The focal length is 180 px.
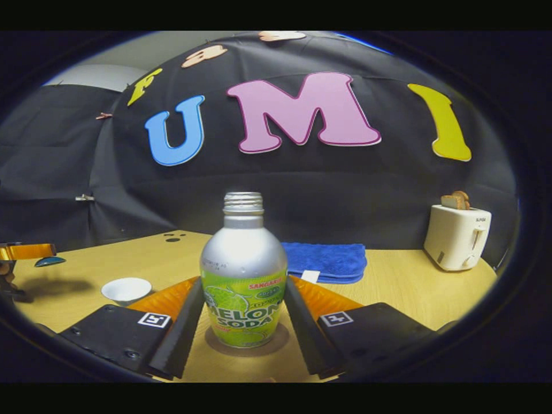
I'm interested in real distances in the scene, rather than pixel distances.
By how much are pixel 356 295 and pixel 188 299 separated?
259 mm

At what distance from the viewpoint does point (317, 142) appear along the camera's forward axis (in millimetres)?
447

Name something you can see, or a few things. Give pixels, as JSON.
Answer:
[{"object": "white teacup", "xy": [126, 290]}, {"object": "water bottle", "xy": [243, 276]}, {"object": "matt wood-grain table", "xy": [403, 287]}, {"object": "coaster", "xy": [277, 343]}, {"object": "glossy plastic toaster", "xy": [456, 237]}]

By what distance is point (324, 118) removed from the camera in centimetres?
41.4

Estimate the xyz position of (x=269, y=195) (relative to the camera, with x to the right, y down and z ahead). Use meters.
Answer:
(-0.018, -0.038, 0.528)

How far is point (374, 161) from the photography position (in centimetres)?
41.2

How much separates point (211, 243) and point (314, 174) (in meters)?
0.419

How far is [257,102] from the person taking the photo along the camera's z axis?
0.442 m

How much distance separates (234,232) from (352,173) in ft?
1.425

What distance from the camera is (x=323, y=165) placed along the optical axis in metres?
0.462

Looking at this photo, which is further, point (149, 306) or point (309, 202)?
point (309, 202)

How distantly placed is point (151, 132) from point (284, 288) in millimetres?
797

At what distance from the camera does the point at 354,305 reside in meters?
0.087

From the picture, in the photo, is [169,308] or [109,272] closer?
[169,308]

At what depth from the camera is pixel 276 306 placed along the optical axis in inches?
4.48

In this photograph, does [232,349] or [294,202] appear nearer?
[232,349]

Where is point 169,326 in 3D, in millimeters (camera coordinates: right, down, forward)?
(-49, 67, 52)

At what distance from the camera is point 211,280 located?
0.099 meters
